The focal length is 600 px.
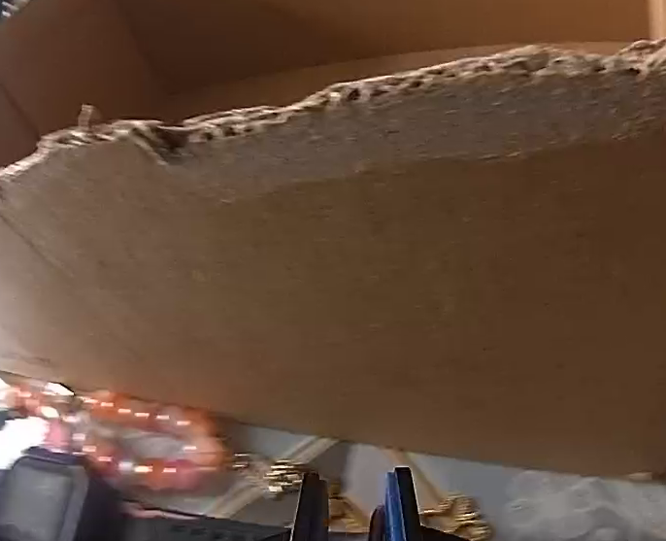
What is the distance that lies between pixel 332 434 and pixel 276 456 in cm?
2.0

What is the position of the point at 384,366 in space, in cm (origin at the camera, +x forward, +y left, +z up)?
(12.2, -1.1, -2.0)

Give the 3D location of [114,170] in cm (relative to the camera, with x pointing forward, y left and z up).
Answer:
(9.3, 3.6, 1.7)

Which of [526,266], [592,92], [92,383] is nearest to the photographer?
[592,92]

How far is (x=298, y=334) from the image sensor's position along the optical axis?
0.399 feet

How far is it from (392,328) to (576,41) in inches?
9.03

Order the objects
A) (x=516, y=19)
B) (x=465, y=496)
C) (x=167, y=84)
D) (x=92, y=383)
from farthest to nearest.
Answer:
(x=167, y=84) > (x=516, y=19) > (x=92, y=383) > (x=465, y=496)

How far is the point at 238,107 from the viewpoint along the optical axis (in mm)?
330

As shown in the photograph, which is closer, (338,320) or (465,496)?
(338,320)

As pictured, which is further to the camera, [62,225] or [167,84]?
[167,84]

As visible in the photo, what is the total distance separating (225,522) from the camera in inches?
6.05

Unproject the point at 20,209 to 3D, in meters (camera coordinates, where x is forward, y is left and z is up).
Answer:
(0.113, 0.065, 0.014)

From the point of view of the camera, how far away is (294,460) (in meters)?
0.17

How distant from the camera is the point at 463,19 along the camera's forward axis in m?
0.29

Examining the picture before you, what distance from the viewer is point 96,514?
0.16 meters

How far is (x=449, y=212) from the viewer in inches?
3.15

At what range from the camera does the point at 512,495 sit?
0.14 metres

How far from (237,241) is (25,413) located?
0.583 ft

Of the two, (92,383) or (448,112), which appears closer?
(448,112)

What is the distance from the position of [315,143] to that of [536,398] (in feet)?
0.23

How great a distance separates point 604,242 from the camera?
0.244 feet

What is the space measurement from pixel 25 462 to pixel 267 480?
0.292 feet

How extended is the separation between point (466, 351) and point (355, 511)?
68 mm
